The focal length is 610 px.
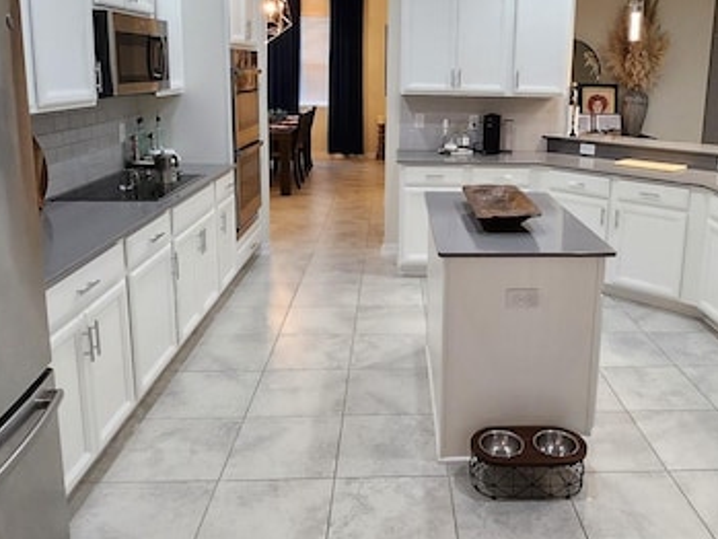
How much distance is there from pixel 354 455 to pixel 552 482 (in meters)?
0.77

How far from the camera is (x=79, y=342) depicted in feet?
7.35

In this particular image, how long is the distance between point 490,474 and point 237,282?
8.52 ft

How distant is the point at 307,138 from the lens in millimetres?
8654

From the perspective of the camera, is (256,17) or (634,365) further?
(256,17)

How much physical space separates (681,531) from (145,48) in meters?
3.19

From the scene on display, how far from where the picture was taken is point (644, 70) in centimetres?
598

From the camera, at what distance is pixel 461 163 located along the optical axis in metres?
4.30

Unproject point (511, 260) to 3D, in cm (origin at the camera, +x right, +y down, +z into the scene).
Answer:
(56, -4, 222)

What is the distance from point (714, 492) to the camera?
2270 mm

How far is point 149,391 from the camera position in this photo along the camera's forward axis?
3.04 m

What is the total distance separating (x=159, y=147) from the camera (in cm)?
407

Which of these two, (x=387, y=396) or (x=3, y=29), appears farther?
(x=387, y=396)

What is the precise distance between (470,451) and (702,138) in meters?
5.84

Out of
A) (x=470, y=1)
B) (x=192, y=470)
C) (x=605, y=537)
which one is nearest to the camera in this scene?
(x=605, y=537)

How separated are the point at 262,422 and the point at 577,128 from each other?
3.40 metres

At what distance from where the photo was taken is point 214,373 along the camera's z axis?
3.30 m

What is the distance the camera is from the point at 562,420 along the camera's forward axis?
2.43m

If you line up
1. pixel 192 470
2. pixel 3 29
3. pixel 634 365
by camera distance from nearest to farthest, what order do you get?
pixel 3 29
pixel 192 470
pixel 634 365

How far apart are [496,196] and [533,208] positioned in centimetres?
25

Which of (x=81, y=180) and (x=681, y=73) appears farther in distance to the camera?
(x=681, y=73)

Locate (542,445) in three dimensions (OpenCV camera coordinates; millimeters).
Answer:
(701, 651, 2364)

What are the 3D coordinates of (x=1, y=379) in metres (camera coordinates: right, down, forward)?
(-0.85, 0.25, 1.66)
